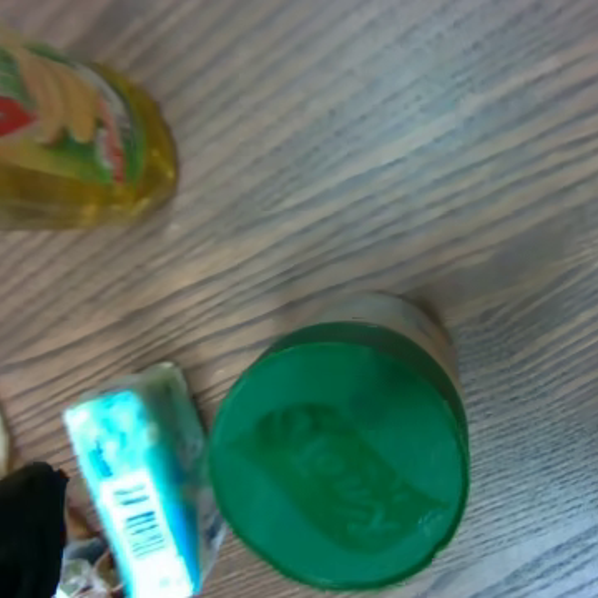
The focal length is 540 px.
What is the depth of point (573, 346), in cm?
20.0
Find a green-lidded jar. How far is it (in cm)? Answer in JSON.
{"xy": [339, 454], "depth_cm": 13.2}
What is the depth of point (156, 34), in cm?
20.8
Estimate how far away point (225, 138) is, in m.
0.21
